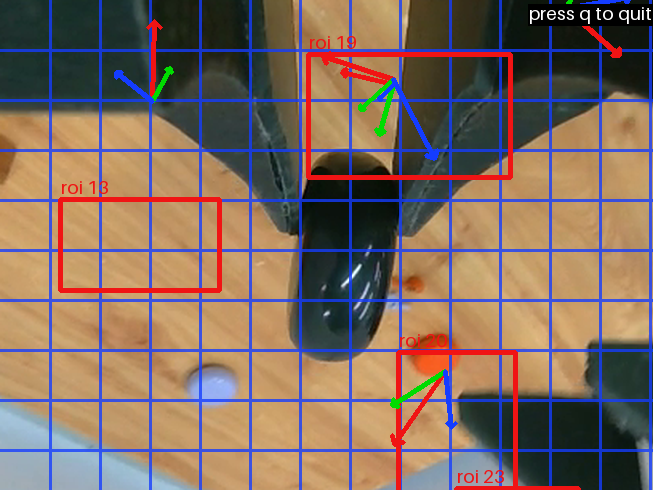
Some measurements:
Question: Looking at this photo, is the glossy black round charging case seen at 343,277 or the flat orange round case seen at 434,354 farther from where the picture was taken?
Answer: The flat orange round case.

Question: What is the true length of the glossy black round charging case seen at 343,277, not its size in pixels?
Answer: Around 5 cm.

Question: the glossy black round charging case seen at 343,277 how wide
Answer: Around 2 cm.

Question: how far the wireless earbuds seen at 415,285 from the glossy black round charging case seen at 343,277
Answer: Around 43 cm.

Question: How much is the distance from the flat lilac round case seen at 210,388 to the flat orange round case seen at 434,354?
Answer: Around 22 cm.

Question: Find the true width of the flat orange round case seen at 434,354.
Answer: Around 5 cm.

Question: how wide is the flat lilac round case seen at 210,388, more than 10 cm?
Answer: No.

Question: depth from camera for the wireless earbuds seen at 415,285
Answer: Around 55 cm.

